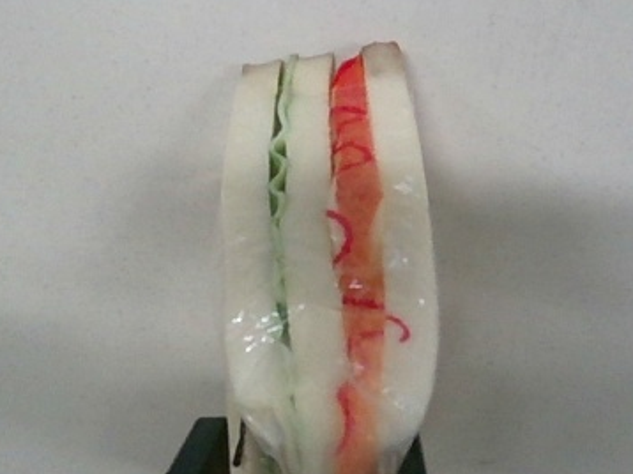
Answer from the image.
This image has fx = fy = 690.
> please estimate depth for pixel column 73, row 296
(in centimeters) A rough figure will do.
Roughly 22cm.
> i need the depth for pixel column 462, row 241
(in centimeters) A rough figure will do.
The camera is 21cm from pixel column 462, row 241.
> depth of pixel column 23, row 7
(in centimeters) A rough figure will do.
Around 20cm.
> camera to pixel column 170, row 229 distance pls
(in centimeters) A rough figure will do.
Roughly 22cm.
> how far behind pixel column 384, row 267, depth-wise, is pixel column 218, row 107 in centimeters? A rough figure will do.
That's about 6cm.
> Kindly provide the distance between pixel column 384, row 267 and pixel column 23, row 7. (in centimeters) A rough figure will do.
Approximately 14cm.
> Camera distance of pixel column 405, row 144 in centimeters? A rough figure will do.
Roughly 16cm.
